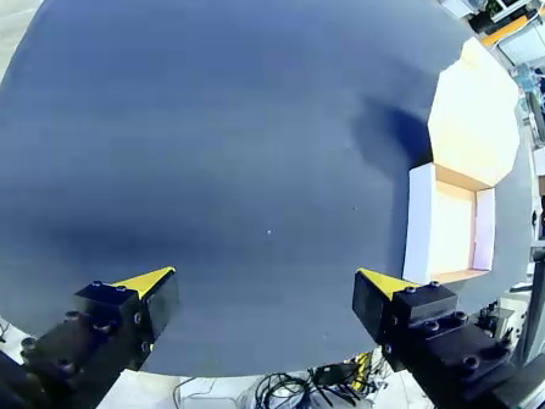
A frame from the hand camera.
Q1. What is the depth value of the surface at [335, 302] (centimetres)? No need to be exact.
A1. Looks like 26 centimetres.

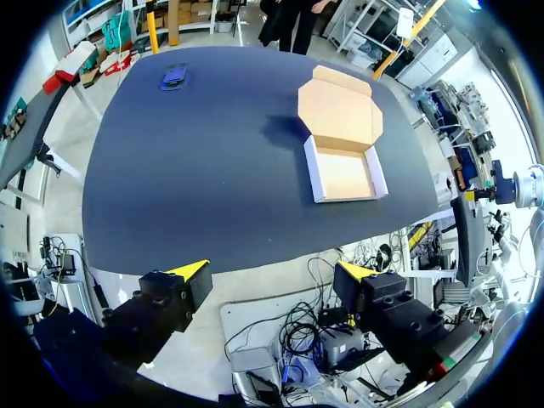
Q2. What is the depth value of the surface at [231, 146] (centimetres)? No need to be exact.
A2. Looks like 35 centimetres.

